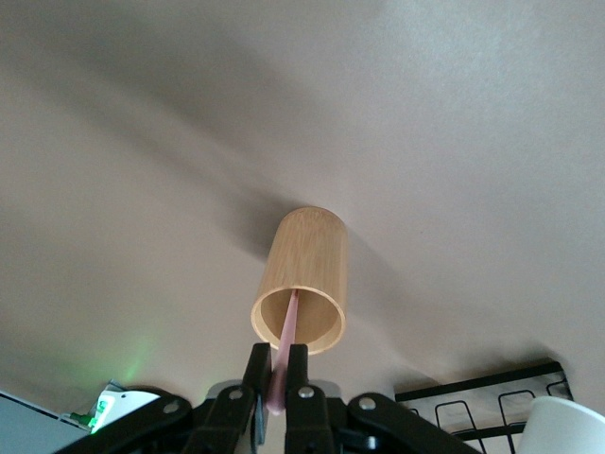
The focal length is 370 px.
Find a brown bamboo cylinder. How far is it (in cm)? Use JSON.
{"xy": [307, 259], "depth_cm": 30.8}
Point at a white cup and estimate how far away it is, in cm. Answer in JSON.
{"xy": [561, 426], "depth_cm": 37.8}
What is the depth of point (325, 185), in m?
0.37
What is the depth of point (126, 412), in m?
0.58
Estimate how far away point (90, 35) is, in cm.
31.6
